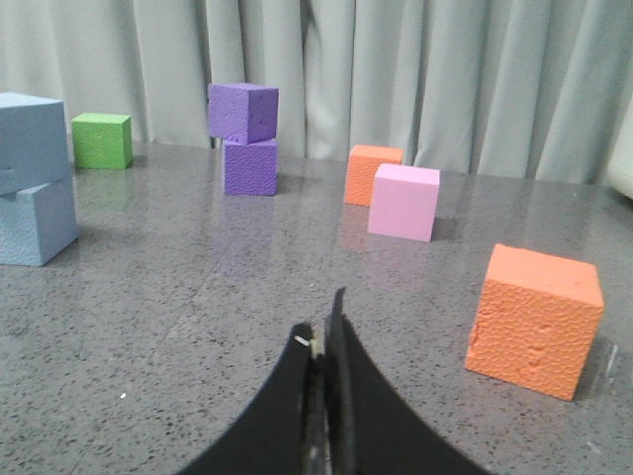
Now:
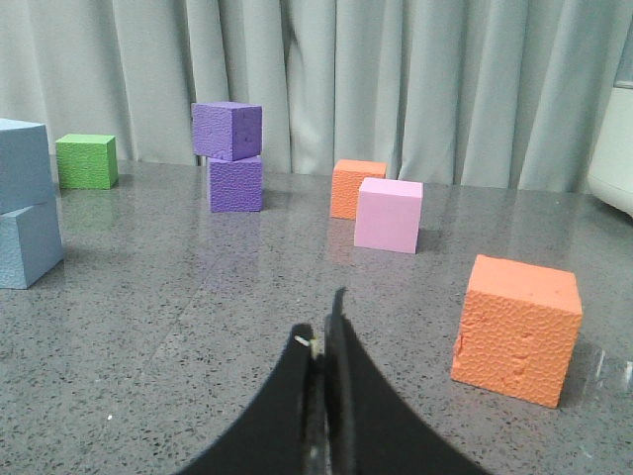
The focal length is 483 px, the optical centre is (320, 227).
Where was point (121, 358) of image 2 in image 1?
[135, 338]
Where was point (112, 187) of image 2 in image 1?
[127, 167]
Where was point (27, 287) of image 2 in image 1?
[42, 265]
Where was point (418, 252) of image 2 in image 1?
[433, 241]
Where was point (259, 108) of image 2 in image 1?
[276, 90]
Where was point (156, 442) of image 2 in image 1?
[169, 422]
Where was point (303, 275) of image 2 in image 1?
[316, 260]
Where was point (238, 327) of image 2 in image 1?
[251, 310]
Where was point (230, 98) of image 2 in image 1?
[246, 80]
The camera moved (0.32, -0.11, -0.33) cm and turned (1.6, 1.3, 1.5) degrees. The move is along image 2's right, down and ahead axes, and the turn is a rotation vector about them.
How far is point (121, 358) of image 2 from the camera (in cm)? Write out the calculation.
Match in image 1: (135, 338)
Lens distortion: small
Corrected for the turn = (135, 338) rotated by (-1.6, -1.3, -1.5) degrees = (124, 358)
Shift in x = 124 - 121 = 3 px, too small to triangulate
Depth by eye ~ 28.9 cm
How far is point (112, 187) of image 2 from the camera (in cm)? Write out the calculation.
Match in image 1: (127, 167)
Lens distortion: small
Corrected for the turn = (127, 167) rotated by (-1.6, -1.3, -1.5) degrees = (113, 185)
Shift in y = 185 - 187 = -2 px, too small to triangulate
Depth by eye ~ 65.2 cm
